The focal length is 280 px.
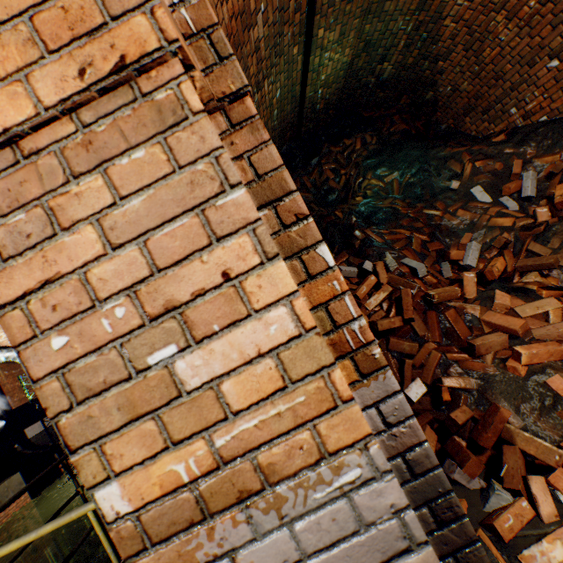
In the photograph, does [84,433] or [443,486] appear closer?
[84,433]

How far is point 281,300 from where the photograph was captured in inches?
25.6

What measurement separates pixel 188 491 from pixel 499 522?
188cm

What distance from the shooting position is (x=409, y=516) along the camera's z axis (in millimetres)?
653

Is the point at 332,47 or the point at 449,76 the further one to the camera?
the point at 449,76

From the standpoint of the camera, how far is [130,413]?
2.16 ft

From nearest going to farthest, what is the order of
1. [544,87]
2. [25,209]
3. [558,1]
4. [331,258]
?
[25,209], [331,258], [558,1], [544,87]

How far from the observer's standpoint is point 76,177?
2.15ft

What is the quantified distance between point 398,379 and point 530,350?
102cm

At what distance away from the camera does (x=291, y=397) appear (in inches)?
25.7

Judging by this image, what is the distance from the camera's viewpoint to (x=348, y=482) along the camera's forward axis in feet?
2.15

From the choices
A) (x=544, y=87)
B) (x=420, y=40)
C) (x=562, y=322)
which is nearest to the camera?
(x=562, y=322)

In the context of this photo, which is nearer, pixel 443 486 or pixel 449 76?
pixel 443 486

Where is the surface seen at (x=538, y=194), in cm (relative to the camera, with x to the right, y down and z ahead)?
(334, -113, 366)

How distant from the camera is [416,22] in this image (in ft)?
13.4

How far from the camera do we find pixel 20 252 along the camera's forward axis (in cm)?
66

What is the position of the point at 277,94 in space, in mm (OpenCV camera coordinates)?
(-61, -2885, 4344)

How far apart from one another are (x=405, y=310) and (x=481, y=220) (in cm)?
203

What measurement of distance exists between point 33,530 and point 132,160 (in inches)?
82.2

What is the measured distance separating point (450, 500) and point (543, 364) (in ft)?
6.08

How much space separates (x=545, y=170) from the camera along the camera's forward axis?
3.62 meters

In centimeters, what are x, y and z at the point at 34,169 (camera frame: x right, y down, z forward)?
(-57, -26, 65)

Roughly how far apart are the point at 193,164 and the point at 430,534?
1.35 metres
